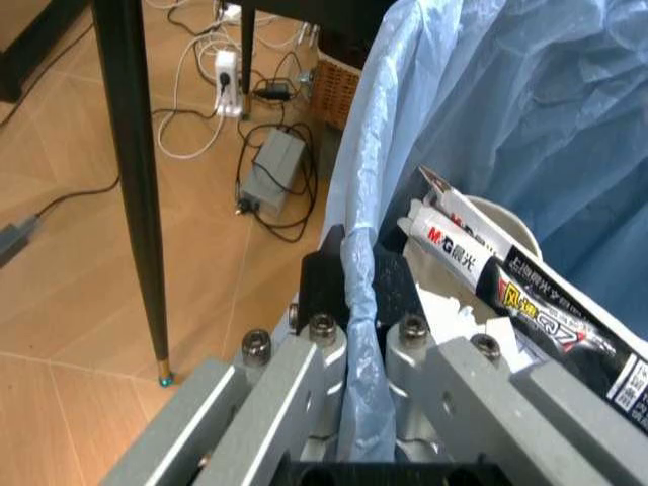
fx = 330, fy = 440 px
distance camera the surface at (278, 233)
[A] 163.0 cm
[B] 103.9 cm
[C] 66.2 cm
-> [B]
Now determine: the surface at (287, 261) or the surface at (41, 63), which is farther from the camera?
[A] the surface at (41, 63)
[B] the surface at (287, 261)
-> [A]
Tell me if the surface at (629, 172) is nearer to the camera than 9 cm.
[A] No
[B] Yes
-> [A]
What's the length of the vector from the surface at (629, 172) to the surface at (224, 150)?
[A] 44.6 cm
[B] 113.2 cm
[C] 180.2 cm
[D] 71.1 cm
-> [B]
